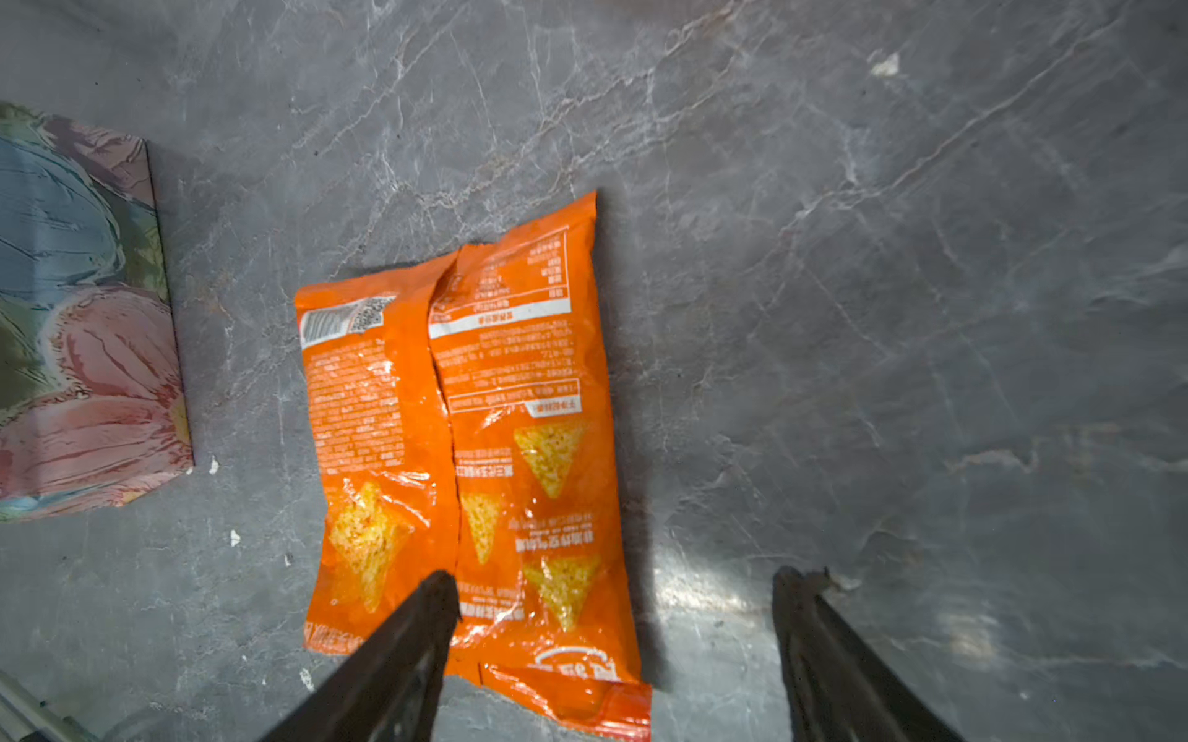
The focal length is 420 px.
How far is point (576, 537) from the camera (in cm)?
11.4
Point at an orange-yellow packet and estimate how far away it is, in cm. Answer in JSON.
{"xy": [546, 629], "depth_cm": 11.5}
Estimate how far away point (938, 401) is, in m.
0.10
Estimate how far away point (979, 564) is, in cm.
9.4
